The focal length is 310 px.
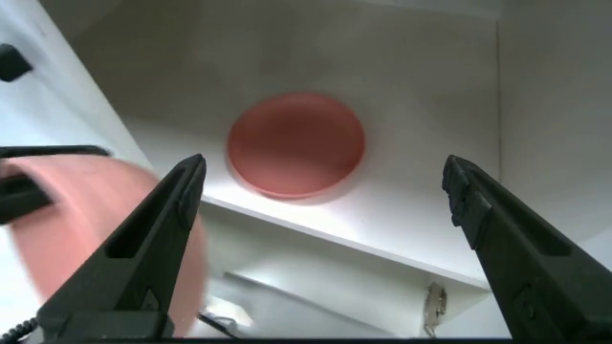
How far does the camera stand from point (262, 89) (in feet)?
1.436

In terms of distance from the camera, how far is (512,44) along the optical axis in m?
0.426

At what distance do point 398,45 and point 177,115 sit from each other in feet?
1.115

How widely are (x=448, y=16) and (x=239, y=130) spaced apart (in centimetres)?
39.8

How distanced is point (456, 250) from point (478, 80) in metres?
0.252

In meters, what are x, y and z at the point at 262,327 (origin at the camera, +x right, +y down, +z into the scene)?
(-0.083, 0.318, 0.639)

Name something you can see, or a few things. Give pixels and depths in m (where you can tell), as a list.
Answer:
- plate [297,143]: 0.370 m
- bowl [91,243]

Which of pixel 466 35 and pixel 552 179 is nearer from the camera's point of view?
pixel 552 179

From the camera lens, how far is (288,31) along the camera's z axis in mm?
508

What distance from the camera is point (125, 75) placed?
1.574ft

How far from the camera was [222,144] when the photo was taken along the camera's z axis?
0.391 meters

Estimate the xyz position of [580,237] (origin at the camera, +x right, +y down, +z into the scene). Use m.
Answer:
(0.187, 0.043, 0.206)

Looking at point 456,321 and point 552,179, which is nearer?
point 552,179

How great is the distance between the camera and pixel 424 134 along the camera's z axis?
0.378 metres

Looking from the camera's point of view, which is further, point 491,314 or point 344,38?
point 344,38

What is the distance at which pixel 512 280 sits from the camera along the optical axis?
0.277 feet

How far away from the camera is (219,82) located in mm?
452

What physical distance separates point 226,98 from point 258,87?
4.8cm
